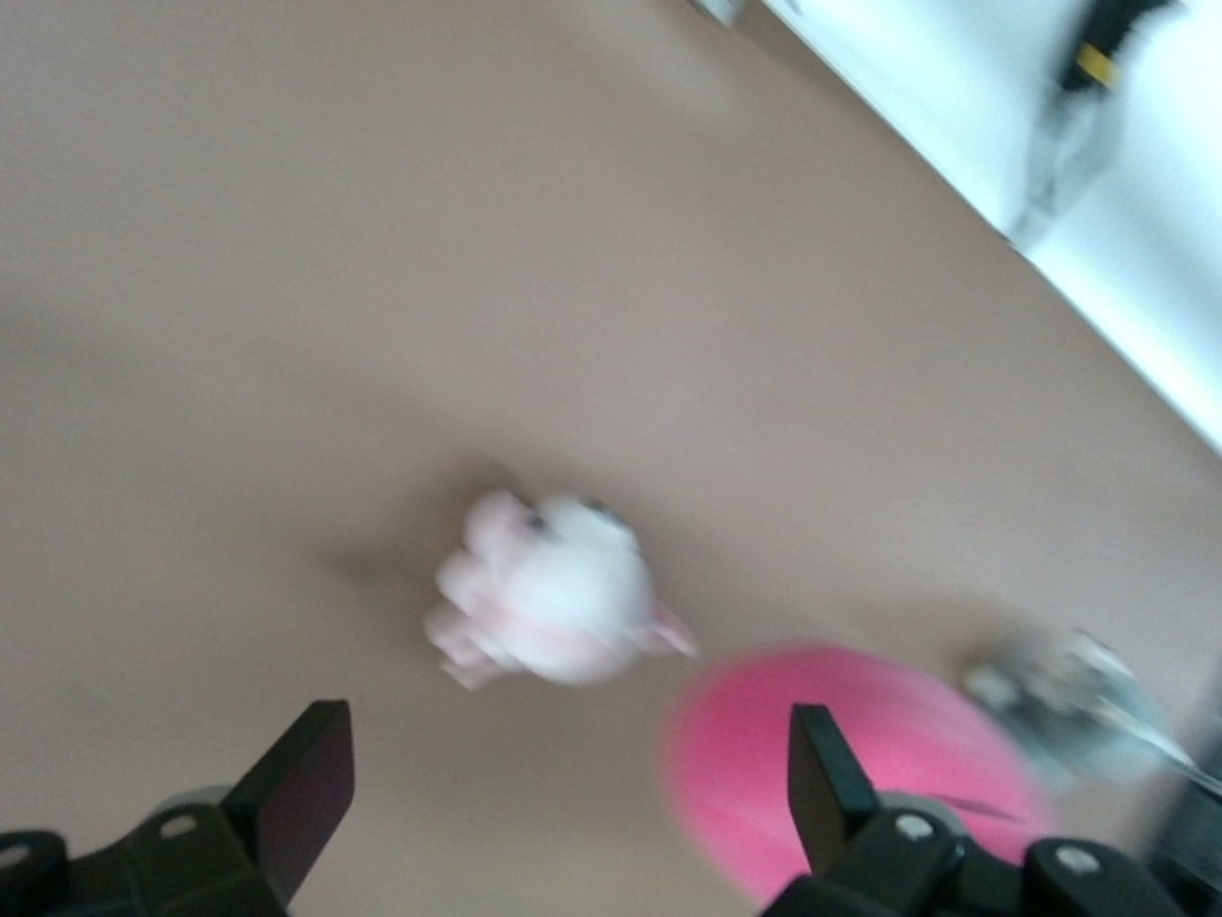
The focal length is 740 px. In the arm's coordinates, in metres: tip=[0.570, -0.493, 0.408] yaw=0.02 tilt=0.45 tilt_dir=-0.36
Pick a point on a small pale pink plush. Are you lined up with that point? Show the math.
Small pale pink plush: at (554, 595)
Spot straight below the gripper: (369, 430)
Error right in the picture ≈ 0.080 m
Error up in the picture ≈ -0.079 m
Picture right, in the arm's axes = (cos(yaw), sin(yaw)) = (cos(0.02), sin(0.02)) = (1.000, 0.020)
Picture up, in the arm's axes = (-sin(yaw), cos(yaw)) = (-0.020, 1.000)
Move = error right × picture right + error up × picture up = 0.080 × (1.000, 0.020) + (-0.079) × (-0.020, 1.000) = (0.082, -0.077) m
Target = tip + move = (0.570, -0.493) + (0.082, -0.077) = (0.652, -0.570) m
Distance to move = √(0.082² + (-0.077)²) = 0.112 m
Lined up (within 0.02 m)? 0.112 ≥ 0.02, so no
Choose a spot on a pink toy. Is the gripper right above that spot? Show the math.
Pink toy: at (894, 723)
Spot straight below the gripper: (369, 430)
Error right in the picture ≈ 0.124 m
Error up in the picture ≈ -0.045 m
Picture right, in the arm's axes = (cos(yaw), sin(yaw)) = (cos(0.02), sin(0.02)) = (1.000, 0.020)
Picture up, in the arm's axes = (-sin(yaw), cos(yaw)) = (-0.020, 1.000)
Move = error right × picture right + error up × picture up = 0.124 × (1.000, 0.020) + (-0.045) × (-0.020, 1.000) = (0.125, -0.043) m
Target = tip + move = (0.570, -0.493) + (0.125, -0.043) = (0.695, -0.536) m
Distance to move = √(0.125² + (-0.043)²) = 0.132 m
Lined up (within 0.02 m)? 0.132 ≥ 0.02, so no
